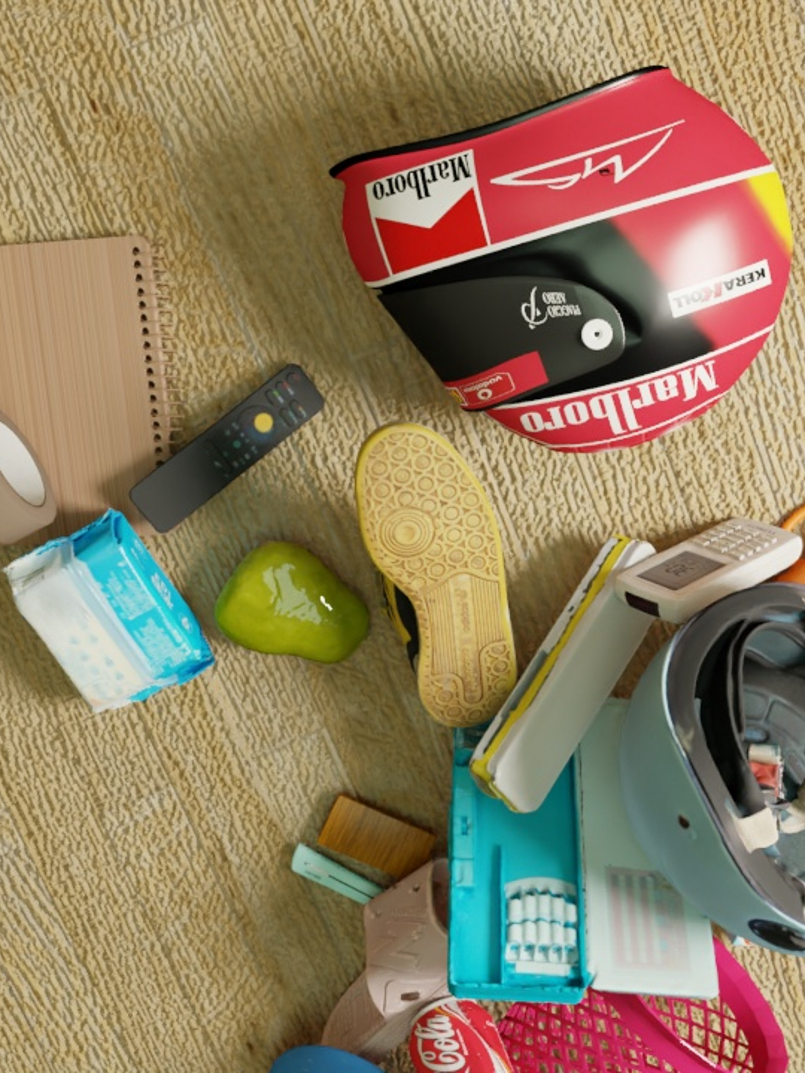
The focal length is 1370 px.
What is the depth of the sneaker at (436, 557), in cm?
93.2
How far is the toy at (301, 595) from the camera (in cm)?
99.1
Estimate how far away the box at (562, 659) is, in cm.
95.3
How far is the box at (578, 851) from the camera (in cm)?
95.6
